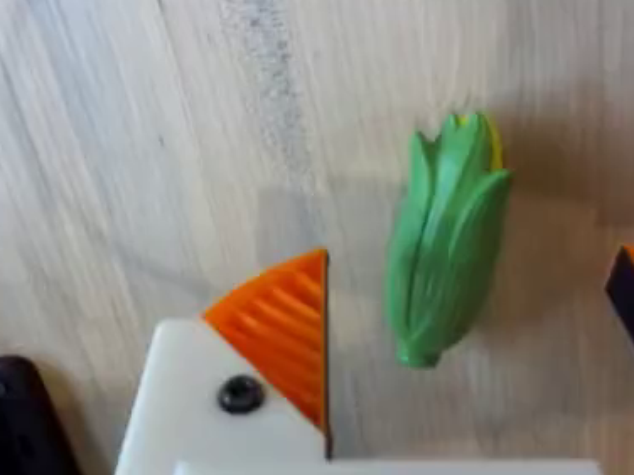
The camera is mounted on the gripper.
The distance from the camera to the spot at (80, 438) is 29.9 centimetres.
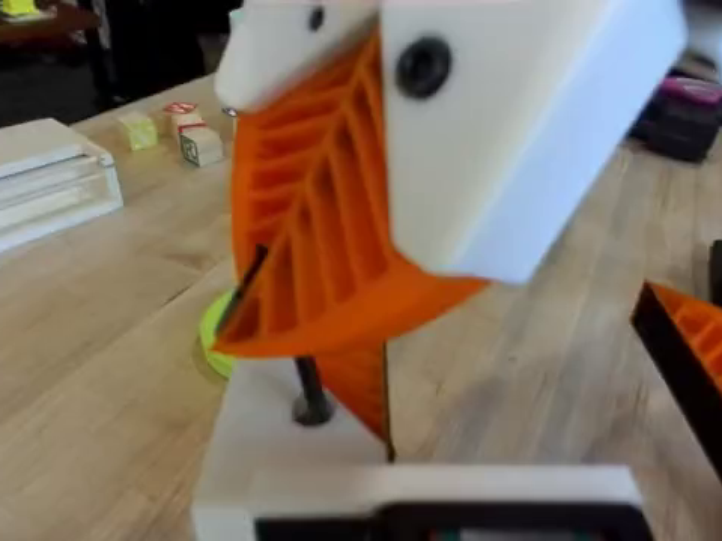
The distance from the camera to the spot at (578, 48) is 8.4 centimetres.
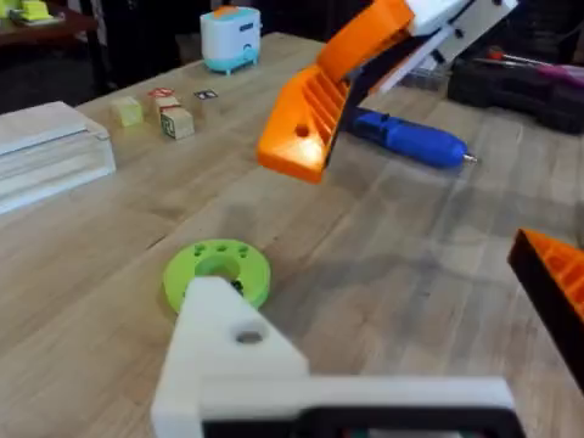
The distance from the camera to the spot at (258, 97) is 73.5 centimetres.
